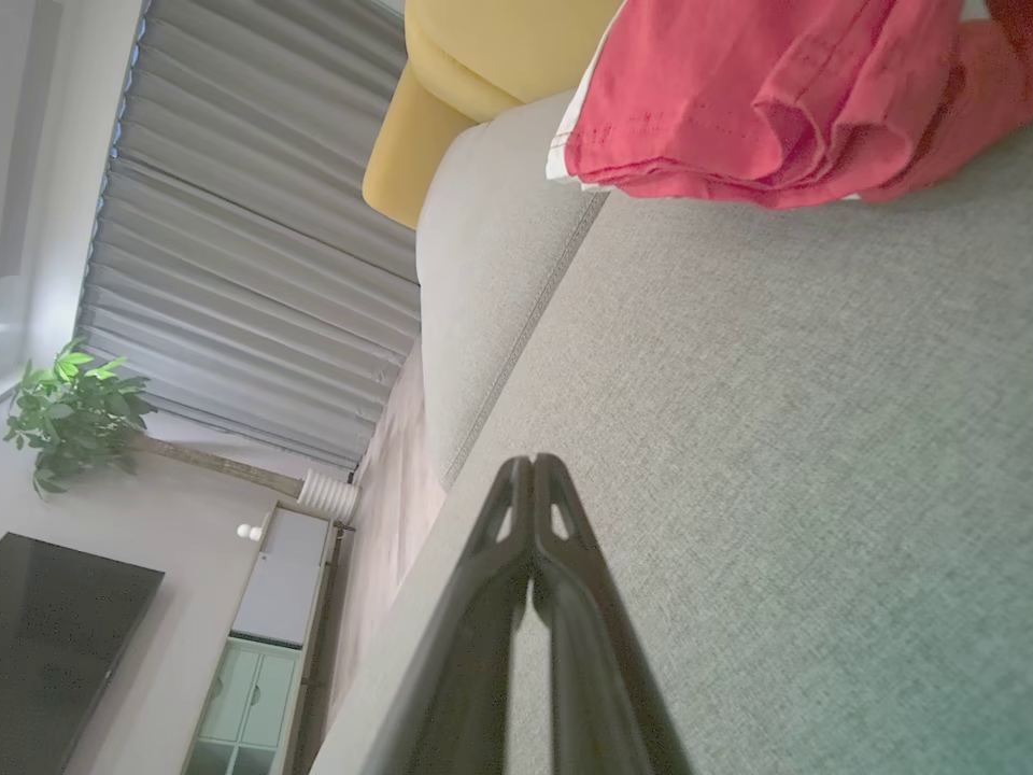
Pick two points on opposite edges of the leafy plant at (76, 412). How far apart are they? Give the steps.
Real span ≈ 73.6 cm
Edges: (60, 352), (92, 468)
Apparent span = √((92 − 60)² + (468 − 352)²) = 120 px
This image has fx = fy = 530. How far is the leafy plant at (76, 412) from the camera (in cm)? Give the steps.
Depth = focal length × real span ÷ apparent span = 530 × 73.6 ÷ 120 = 325.1 cm
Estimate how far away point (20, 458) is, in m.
2.858
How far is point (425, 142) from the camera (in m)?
2.505
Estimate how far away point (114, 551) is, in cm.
269.7
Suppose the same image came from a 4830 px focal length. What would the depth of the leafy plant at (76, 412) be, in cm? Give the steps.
Depth = focal length × real span ÷ apparent span = 4830 × 73.6 ÷ 120 = 2962.4 cm
